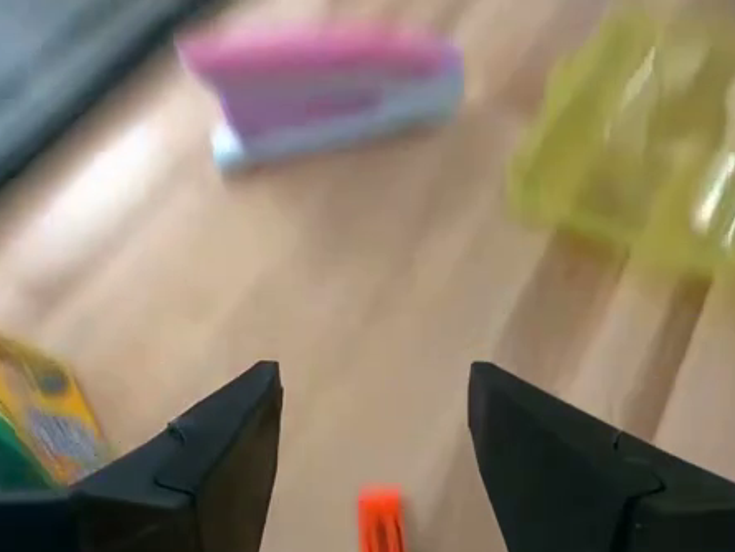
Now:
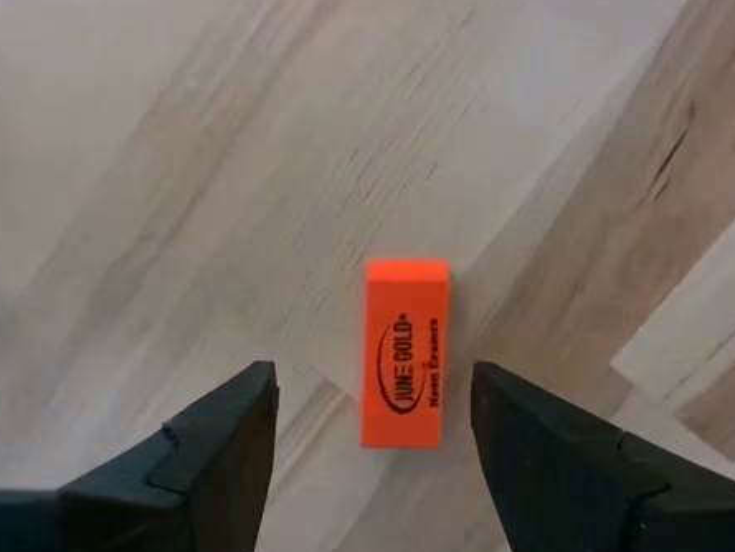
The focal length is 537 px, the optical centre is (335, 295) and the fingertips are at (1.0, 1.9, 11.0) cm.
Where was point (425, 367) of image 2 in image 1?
out of view
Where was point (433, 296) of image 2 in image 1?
[394, 507]
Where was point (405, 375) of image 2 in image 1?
out of view
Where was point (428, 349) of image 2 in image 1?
[397, 543]
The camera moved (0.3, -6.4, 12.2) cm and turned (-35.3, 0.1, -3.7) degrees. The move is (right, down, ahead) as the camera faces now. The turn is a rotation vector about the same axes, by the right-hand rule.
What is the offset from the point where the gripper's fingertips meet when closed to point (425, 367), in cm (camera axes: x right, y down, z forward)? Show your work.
In image 1: out of view, so can't triangulate
Estimated depth ~ 12.6 cm
Right of the camera = (x - centre x) * depth / focal length = (425 - 335) * 12.6 / 537 = 2.1 cm
Down from the camera = (y - centre y) * depth / focal length = (367 - 295) * 12.6 / 537 = 1.7 cm
From the fingertips = (right, down, depth) - fingertips = (2.1, 1.7, 12.6) - (1.0, 1.9, 11.0) = (1.1, -0.2, 1.6) cm
Between the fingers? no
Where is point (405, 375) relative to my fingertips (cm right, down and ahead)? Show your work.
In image 1: out of view, so can't triangulate
Estimated depth ~ 12.6 cm
Right of the camera = (x - centre x) * depth / focal length = (405 - 335) * 12.6 / 537 = 1.6 cm
Down from the camera = (y - centre y) * depth / focal length = (375 - 295) * 12.6 / 537 = 1.9 cm
From the fingertips = (right, down, depth) - fingertips = (1.6, 1.9, 12.6) - (1.0, 1.9, 11.0) = (0.6, 0.0, 1.6) cm
Between the fingers? no
